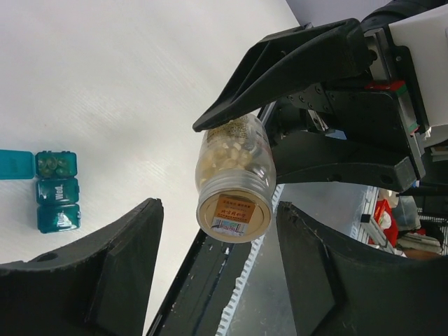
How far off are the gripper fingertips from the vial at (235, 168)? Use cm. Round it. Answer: 2 cm.
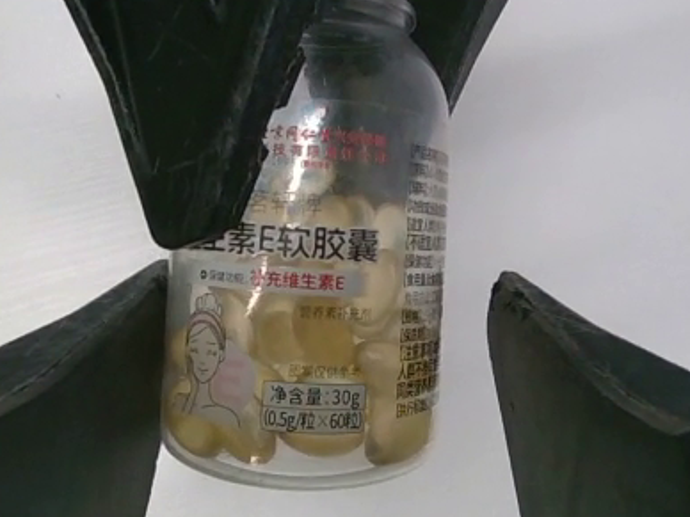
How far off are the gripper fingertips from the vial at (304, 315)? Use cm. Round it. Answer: 4 cm.
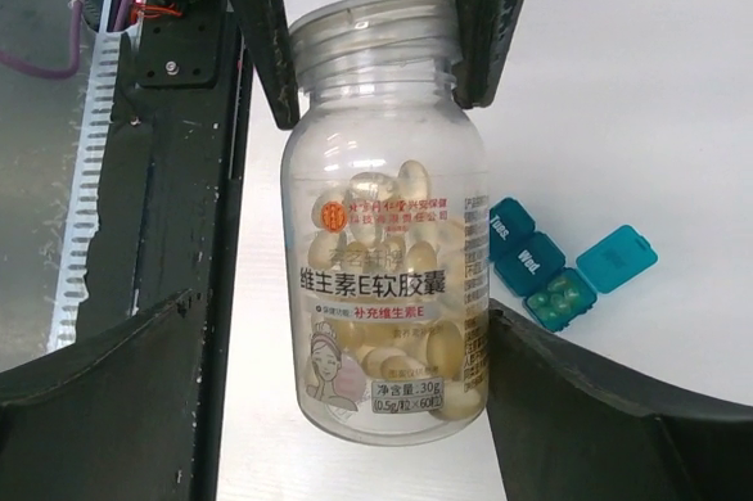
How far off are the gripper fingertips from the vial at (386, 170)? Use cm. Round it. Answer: 6 cm.
